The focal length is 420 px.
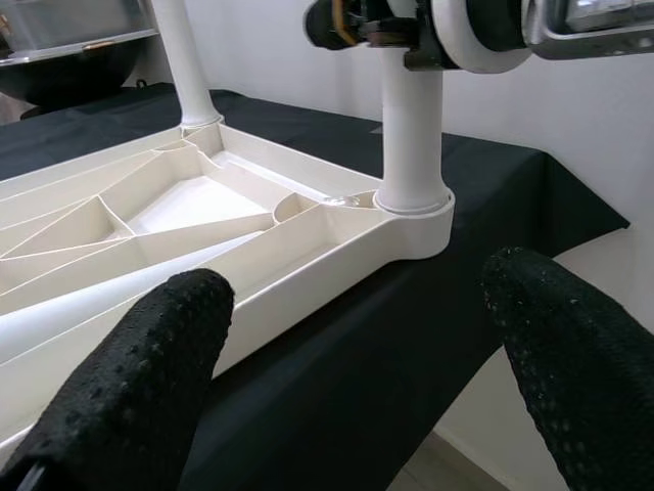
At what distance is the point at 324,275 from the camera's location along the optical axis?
253 millimetres

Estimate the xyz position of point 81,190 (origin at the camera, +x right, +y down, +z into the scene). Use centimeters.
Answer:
(-24.9, -5.5, 41.5)

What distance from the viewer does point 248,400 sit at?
21.4 cm

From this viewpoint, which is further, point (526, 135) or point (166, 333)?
point (526, 135)

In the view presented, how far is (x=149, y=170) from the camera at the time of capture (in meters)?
0.437

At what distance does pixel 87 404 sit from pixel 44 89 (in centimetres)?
105.2

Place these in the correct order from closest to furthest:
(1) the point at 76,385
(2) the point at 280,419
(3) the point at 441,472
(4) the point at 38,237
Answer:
1. (1) the point at 76,385
2. (2) the point at 280,419
3. (4) the point at 38,237
4. (3) the point at 441,472

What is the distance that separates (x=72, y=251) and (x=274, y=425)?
19.2 cm

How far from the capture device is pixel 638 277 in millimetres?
457

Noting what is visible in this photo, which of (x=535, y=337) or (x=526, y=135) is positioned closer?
(x=535, y=337)

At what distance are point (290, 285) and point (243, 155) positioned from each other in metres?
0.286

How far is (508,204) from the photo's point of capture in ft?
1.270

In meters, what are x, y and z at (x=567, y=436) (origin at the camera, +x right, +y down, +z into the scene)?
(0.041, 0.033, 0.070)

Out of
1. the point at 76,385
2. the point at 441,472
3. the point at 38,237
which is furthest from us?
the point at 441,472

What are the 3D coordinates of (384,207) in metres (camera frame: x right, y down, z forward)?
(0.039, -0.027, 0.291)

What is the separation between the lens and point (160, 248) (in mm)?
299

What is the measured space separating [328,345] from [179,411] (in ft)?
0.581

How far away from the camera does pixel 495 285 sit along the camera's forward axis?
0.095m

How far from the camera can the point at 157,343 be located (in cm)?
6.7

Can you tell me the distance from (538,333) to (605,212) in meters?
0.437

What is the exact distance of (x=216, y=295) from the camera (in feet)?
0.303

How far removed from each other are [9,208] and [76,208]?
0.084 meters

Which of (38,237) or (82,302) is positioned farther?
(38,237)
